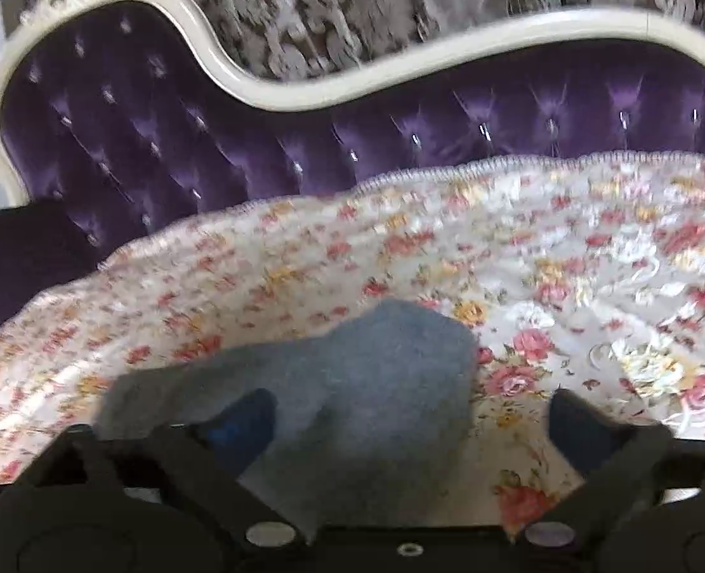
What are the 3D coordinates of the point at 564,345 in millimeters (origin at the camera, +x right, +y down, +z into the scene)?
(108, 30, 224)

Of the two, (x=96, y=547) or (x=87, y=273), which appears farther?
(x=87, y=273)

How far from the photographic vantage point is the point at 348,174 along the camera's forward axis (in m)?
0.65

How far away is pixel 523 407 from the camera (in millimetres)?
196

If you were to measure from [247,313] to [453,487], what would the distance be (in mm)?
245

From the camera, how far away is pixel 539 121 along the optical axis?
518 millimetres

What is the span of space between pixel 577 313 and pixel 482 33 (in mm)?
442

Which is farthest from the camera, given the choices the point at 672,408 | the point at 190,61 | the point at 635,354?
the point at 190,61

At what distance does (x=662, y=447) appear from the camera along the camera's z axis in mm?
71

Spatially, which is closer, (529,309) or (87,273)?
(529,309)

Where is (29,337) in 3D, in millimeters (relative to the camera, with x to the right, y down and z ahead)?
(-409, 61, 493)

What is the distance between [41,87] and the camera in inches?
25.19

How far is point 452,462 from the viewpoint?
0.598 ft

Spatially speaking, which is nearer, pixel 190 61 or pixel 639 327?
pixel 639 327

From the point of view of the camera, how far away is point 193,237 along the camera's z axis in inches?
24.12

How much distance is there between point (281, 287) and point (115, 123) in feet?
1.68

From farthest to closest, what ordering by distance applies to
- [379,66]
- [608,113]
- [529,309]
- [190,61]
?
[190,61], [379,66], [608,113], [529,309]

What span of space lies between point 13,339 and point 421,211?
0.54m

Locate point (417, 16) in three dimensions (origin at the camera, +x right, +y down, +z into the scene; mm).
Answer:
(78, -360, 556)

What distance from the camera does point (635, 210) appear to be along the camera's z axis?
0.35 metres

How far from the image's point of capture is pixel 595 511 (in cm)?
5.7

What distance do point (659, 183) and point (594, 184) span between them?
0.07m

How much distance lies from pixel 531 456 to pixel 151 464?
14.6cm
